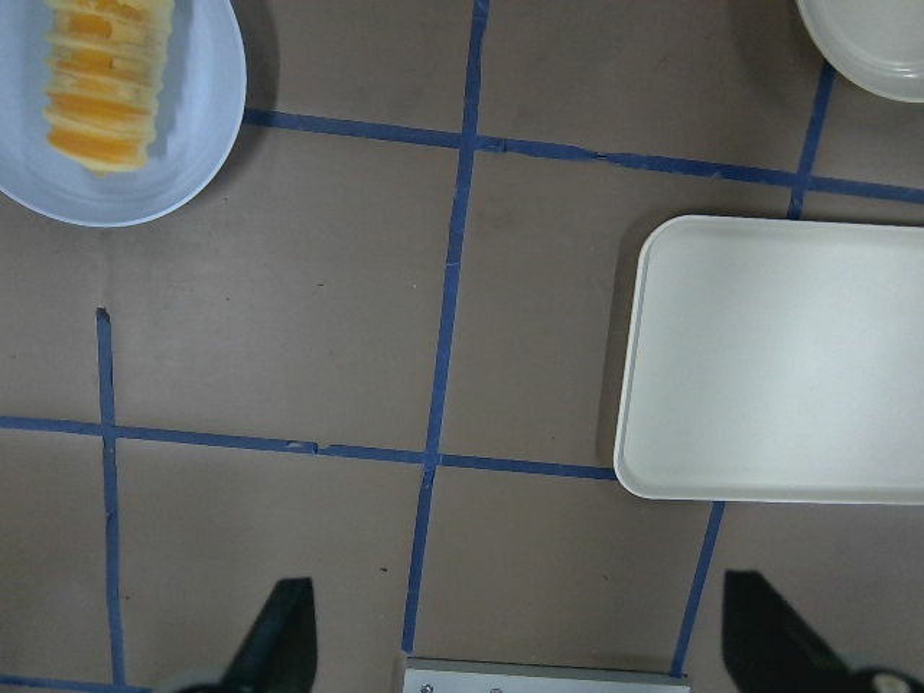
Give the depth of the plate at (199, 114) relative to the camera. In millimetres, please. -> Its depth is about 447 millimeters.
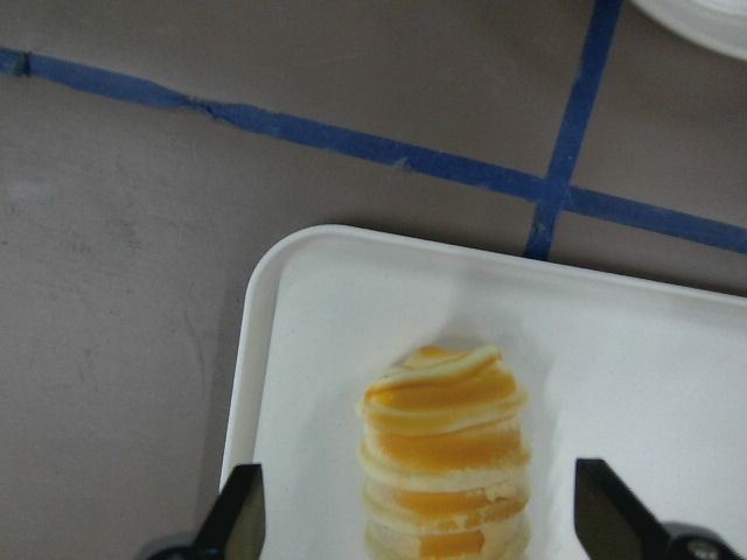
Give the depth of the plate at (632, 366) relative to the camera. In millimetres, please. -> Its depth is about 228 millimeters.
